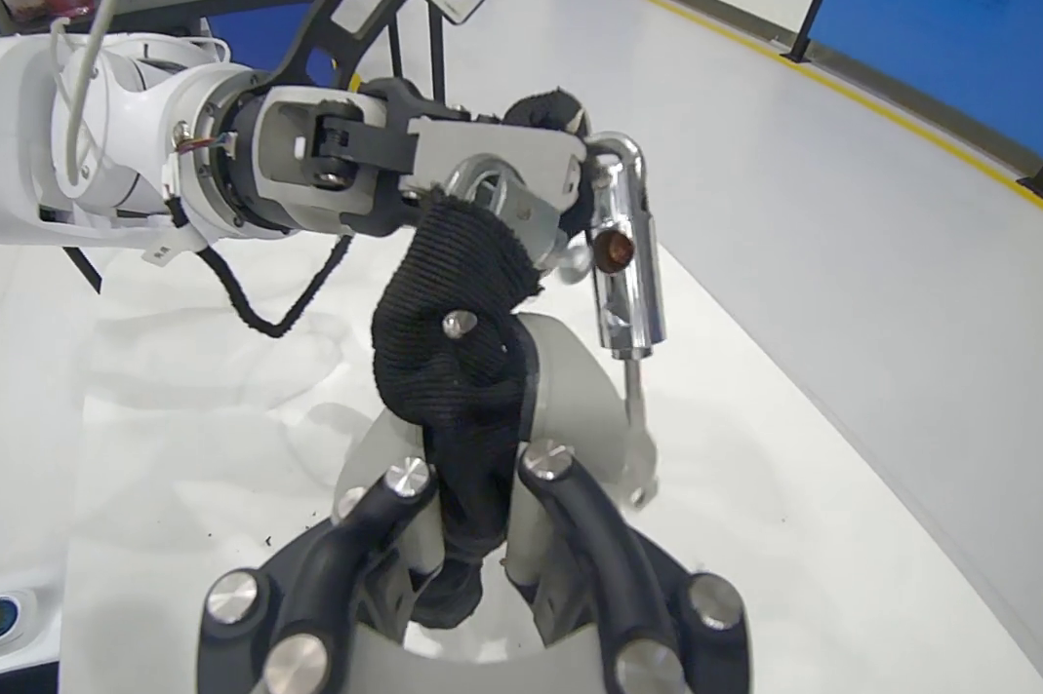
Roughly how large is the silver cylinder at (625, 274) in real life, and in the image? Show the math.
Actual size ≈ 6.0 cm
Opposite edges: (612, 132), (634, 357)
Apparent size = sqrt((634 - 612)^2 + (357 - 132)^2) = 226 px
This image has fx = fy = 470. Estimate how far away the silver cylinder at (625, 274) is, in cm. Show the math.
Distance from the camera = focal length * actual size / apparent size = 470 * 6.0 / 226 = 12.5 cm
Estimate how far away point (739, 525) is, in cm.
34.3
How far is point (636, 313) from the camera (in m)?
0.126
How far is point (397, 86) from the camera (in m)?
0.144
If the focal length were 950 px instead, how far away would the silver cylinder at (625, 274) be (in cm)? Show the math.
Distance from the camera = focal length * actual size / apparent size = 950 * 6.0 / 226 = 25.2 cm
